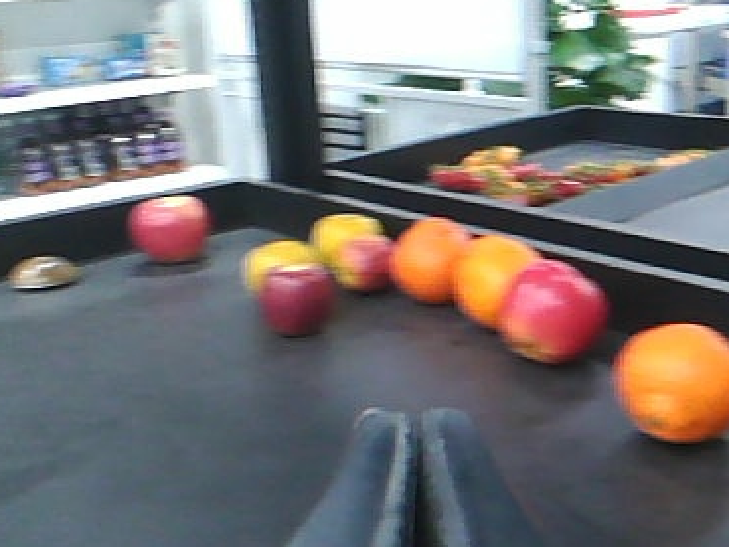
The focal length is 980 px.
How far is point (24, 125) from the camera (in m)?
2.96
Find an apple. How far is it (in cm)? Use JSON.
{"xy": [556, 311], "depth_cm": 87.9}
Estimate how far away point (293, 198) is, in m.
1.37
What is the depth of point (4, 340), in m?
1.03
